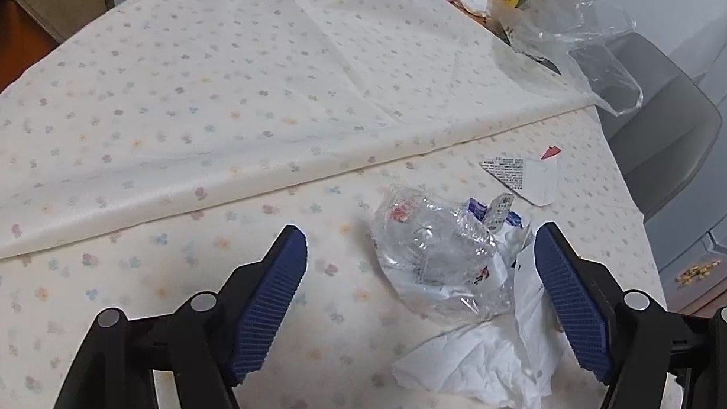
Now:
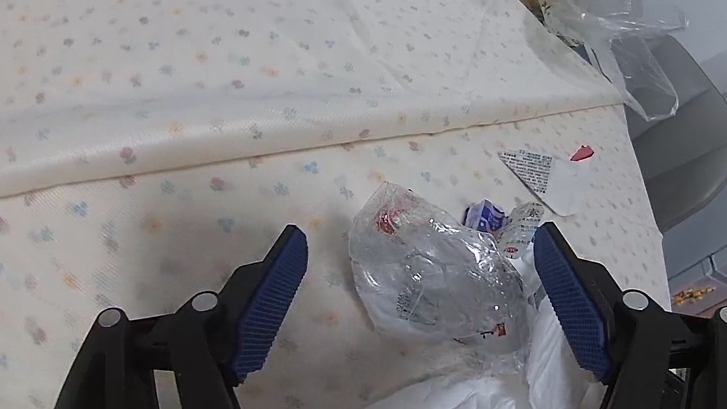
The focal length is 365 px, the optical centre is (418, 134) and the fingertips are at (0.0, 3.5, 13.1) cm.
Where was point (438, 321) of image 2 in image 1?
[444, 277]
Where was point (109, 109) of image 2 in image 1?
[169, 163]
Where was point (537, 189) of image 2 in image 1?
[515, 187]
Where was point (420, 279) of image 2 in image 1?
[426, 247]
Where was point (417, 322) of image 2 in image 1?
[429, 283]
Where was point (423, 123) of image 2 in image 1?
[415, 146]
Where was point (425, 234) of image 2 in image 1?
[425, 212]
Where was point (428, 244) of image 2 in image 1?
[428, 219]
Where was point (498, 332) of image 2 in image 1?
[485, 275]
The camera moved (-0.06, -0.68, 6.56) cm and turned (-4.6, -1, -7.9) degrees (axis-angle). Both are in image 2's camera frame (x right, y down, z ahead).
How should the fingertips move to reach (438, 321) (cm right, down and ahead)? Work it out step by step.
Same point in image 1: (444, 277)
Lens distortion: too large to triangulate
Depth by eye ≈ 11.7 cm
Right of the camera ≈ 0.7 cm
Down from the camera ≈ 6.6 cm
From the fingertips = (right, down, depth) - fingertips = (0.7, 6.6, 11.7) - (0.0, 3.5, 13.1) = (0.7, 3.1, -1.4) cm
Between the fingers? no
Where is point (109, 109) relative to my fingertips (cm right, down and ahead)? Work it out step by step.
Same point in image 1: (169, 163)
Lens distortion: too large to triangulate
Depth by eye ≈ 12.4 cm
Right of the camera ≈ -14.4 cm
Down from the camera ≈ -1.1 cm
From the fingertips = (right, down, depth) - fingertips = (-14.4, -1.1, 12.4) - (0.0, 3.5, 13.1) = (-14.4, -4.6, -0.7) cm
Between the fingers? no
